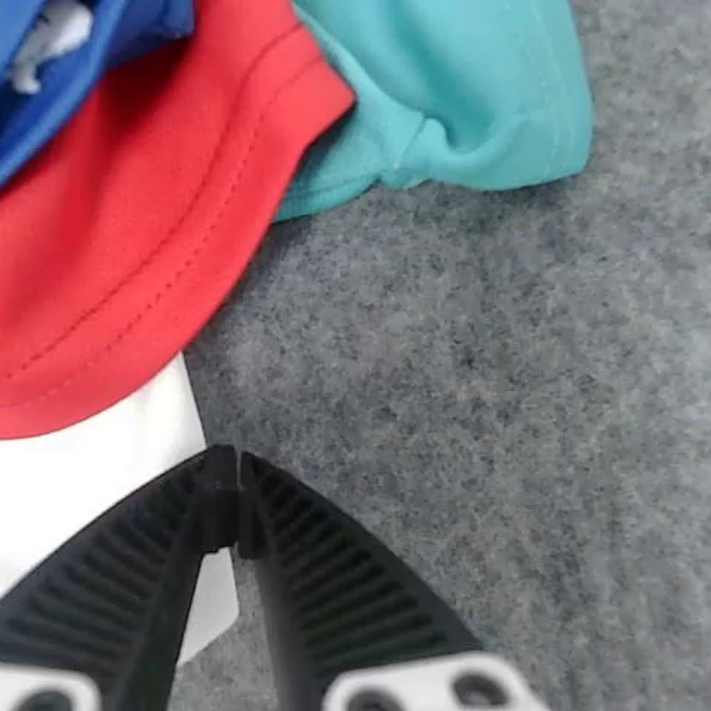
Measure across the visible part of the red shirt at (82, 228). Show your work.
Actual size ≈ 4.1 cm
Opposite edges: (21, 172), (195, 332)
Apparent size = √((195 − 21)² + (332 − 172)²) = 236 px
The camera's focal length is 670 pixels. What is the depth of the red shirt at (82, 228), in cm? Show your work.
Distance from the camera = focal length × actual size / apparent size = 670 × 4.1 / 236 = 11.6 cm
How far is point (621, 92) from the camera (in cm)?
14.2
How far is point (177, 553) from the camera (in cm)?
9.9
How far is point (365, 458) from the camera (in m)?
0.136
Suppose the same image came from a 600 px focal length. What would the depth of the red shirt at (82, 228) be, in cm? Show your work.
Distance from the camera = focal length × actual size / apparent size = 600 × 4.1 / 236 = 10.4 cm
